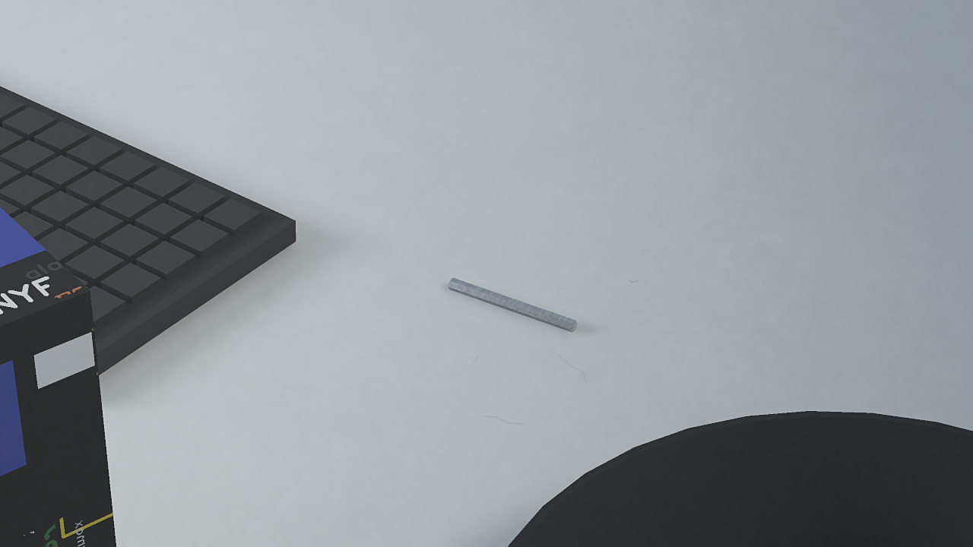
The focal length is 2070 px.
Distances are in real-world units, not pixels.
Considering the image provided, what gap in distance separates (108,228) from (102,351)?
2.83 inches

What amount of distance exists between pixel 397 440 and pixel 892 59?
0.36 metres

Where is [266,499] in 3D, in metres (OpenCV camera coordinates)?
(-0.075, 0.077, 0.707)

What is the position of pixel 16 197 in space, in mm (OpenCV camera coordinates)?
(-187, -30, 824)

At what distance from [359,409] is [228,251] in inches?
3.79

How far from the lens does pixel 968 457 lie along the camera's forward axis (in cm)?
67.5

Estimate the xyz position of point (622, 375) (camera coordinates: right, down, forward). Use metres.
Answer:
(0.051, 0.038, 0.768)

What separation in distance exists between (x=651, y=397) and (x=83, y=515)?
0.26 m

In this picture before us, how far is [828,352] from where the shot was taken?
78.3 cm

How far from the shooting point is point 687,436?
671 mm

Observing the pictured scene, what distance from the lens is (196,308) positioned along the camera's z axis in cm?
79.2

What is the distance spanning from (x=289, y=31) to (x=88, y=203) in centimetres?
18.4

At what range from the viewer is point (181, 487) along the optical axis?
711 mm

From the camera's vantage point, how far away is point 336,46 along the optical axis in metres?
0.96

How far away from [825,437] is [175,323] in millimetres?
253

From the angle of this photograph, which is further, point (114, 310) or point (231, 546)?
point (114, 310)

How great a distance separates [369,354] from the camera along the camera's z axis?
0.78 metres

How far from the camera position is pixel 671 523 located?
669 mm

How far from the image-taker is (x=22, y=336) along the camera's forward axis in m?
0.52

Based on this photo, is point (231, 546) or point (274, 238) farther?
point (274, 238)

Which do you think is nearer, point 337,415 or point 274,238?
point 337,415

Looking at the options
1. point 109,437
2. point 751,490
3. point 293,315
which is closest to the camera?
point 751,490

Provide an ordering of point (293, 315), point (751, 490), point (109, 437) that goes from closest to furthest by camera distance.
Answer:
point (751, 490), point (109, 437), point (293, 315)
